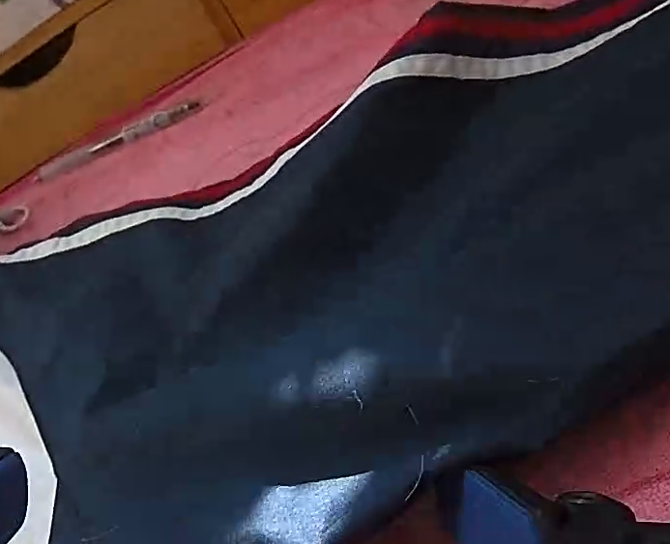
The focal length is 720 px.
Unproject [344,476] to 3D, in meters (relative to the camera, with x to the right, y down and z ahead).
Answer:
(0.003, 0.045, 0.156)

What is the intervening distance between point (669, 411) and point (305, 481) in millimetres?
84

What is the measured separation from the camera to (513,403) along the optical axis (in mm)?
149

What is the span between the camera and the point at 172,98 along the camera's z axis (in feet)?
1.472

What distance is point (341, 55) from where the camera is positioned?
1.241 ft

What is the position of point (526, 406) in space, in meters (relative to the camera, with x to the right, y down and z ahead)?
(0.041, 0.028, 0.148)

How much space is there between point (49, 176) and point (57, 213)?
58mm

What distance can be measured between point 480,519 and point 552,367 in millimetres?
50

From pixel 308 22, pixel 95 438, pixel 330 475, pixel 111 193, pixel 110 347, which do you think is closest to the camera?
pixel 330 475

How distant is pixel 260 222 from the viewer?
24.6 centimetres

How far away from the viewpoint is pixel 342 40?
393mm

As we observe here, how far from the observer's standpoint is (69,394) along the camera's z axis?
8.79 inches

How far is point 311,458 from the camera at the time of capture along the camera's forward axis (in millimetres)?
159

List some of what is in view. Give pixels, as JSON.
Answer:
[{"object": "jacket", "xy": [413, 259]}]

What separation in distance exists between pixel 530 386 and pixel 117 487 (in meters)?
0.110

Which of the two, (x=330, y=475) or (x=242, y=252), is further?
(x=242, y=252)

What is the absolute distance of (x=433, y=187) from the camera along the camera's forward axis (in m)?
0.230

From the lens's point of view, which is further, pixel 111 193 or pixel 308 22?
pixel 308 22
